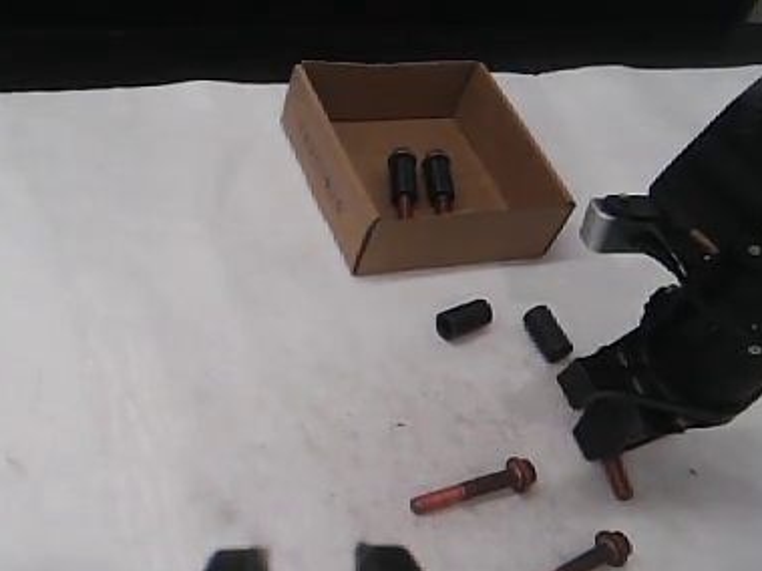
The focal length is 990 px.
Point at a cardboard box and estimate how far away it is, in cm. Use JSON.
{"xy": [348, 113], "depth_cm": 72.3}
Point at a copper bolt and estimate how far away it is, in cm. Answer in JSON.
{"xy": [612, 549], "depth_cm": 53.4}
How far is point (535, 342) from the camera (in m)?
0.632
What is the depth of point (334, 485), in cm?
53.3
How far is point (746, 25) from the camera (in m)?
0.982
